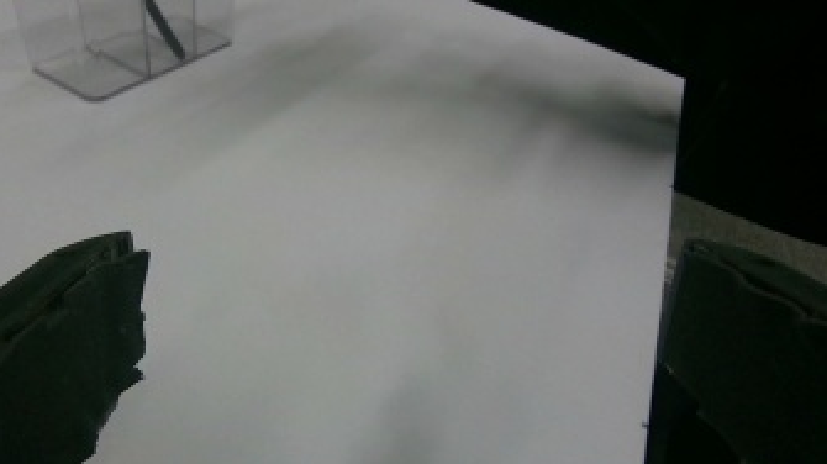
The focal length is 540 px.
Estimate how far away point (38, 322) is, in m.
0.07
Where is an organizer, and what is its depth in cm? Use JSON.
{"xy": [124, 8], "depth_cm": 30.2}
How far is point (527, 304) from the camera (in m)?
0.26
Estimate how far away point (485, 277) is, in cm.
26.3
